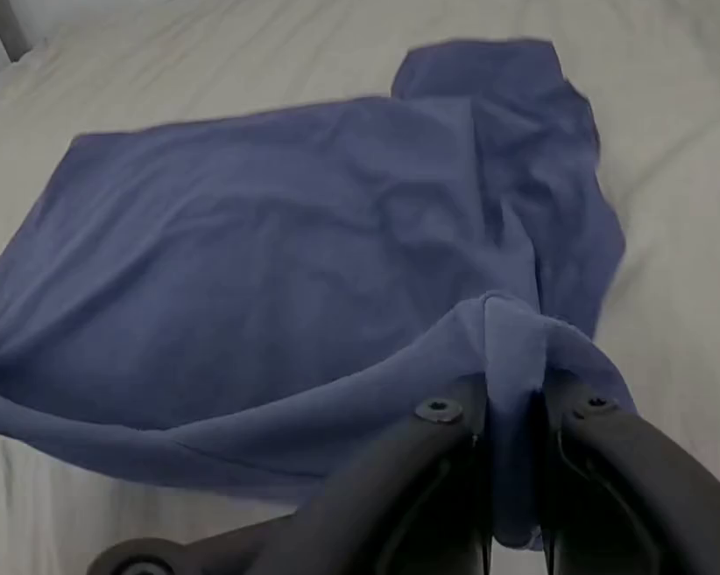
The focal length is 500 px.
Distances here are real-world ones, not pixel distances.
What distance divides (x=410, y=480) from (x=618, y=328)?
0.229 meters

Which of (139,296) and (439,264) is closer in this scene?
(439,264)

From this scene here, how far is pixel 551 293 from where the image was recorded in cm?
27.4

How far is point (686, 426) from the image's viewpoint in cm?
21.5

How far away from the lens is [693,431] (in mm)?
212

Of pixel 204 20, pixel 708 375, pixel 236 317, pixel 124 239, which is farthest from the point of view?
pixel 204 20

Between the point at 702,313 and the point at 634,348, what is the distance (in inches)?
1.86

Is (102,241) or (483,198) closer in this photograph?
(483,198)

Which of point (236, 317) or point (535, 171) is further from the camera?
point (236, 317)

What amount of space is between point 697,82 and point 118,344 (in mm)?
535

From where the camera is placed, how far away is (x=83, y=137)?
1.978 ft

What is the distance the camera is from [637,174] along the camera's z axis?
12.14 inches

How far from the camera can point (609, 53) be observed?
1.322 ft

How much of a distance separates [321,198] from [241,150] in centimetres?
13.1

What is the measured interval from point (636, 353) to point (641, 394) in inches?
1.00

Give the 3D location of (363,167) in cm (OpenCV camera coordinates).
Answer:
(0.1, -9.4, 39.3)

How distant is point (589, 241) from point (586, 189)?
3.8cm

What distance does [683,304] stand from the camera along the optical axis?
0.815 ft

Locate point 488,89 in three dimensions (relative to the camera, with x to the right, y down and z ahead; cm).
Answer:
(10.5, -16.7, 38.8)

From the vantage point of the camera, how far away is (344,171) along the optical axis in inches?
15.82

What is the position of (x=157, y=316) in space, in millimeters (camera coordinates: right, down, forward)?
(-160, 29, 383)

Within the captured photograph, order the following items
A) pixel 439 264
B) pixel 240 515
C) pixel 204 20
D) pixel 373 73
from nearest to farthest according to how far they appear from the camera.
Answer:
1. pixel 240 515
2. pixel 439 264
3. pixel 373 73
4. pixel 204 20

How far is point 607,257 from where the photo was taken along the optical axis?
0.270 metres
